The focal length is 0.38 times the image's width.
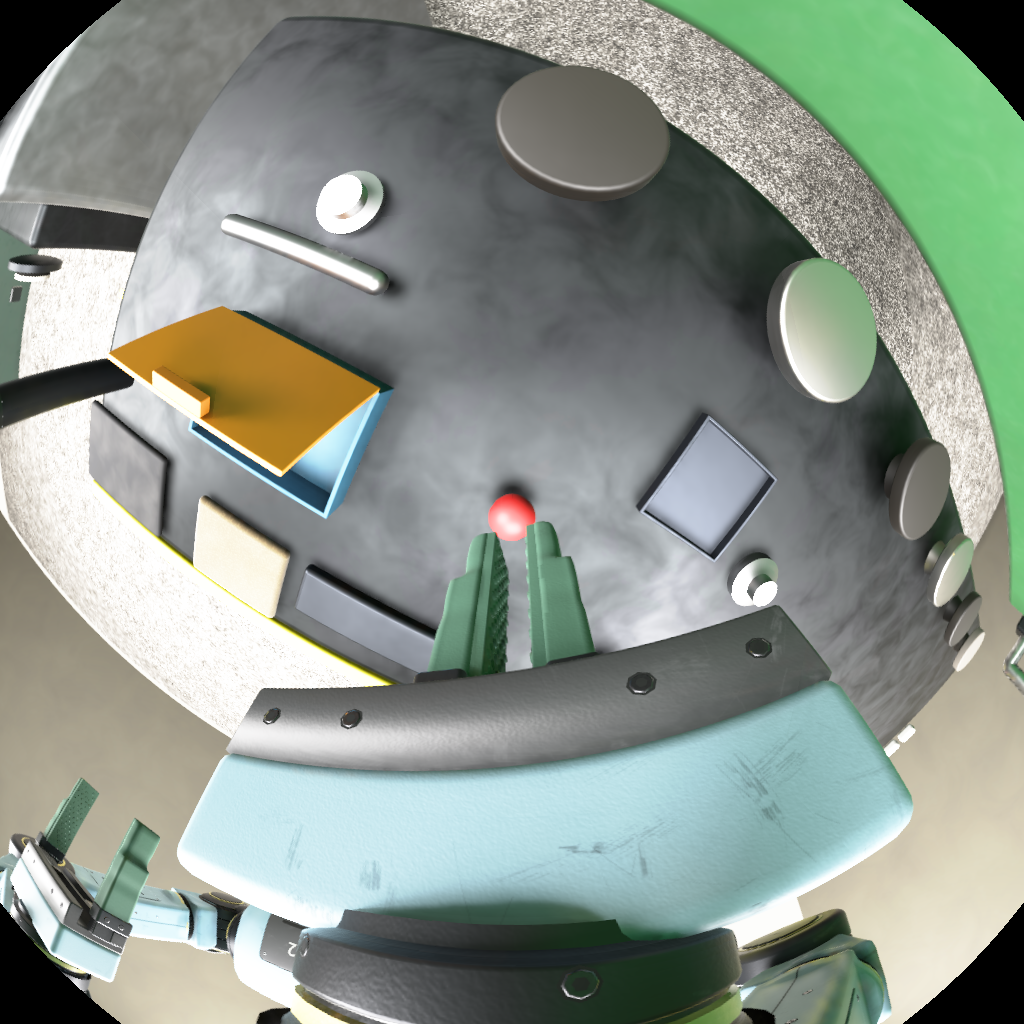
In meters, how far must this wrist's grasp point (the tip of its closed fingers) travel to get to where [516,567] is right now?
0.185

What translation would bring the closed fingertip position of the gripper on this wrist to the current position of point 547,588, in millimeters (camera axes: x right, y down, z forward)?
(8, 6, -47)

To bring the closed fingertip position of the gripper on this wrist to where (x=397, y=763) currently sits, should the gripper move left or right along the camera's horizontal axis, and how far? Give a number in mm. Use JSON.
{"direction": "left", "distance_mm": 19}

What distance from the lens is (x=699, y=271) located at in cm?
23.2

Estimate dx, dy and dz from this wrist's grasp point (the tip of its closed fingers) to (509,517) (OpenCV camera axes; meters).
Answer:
(-0.004, -0.011, 0.127)

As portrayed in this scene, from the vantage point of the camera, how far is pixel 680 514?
30.9 cm

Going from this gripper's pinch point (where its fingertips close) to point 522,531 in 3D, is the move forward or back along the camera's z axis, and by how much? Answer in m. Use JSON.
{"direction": "forward", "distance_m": 0.132}

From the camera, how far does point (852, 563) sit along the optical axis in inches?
13.12

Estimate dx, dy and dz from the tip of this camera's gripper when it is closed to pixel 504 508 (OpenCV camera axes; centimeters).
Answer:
(-0.7, -1.7, 12.9)

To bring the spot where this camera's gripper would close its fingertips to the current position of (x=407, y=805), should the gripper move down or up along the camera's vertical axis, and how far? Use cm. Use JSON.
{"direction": "down", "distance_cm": 2.5}

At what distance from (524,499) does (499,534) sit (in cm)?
3.2

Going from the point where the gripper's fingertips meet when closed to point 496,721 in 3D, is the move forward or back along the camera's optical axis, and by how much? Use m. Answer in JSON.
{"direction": "back", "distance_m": 0.098}

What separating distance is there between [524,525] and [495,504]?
2.7cm

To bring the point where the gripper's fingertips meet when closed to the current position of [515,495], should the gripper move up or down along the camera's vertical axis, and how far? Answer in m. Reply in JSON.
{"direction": "up", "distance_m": 0.027}

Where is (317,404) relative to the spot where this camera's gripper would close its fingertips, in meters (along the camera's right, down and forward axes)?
(-0.113, -0.076, 0.045)

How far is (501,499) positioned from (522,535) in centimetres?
3.1

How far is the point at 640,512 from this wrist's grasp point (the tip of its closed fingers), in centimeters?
17.8

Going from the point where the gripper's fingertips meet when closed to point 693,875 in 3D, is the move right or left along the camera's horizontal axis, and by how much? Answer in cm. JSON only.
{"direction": "right", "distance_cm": 1.7}

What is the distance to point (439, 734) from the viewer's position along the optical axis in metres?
0.054

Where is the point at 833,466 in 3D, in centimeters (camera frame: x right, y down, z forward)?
(31.7, -4.5, 28.9)
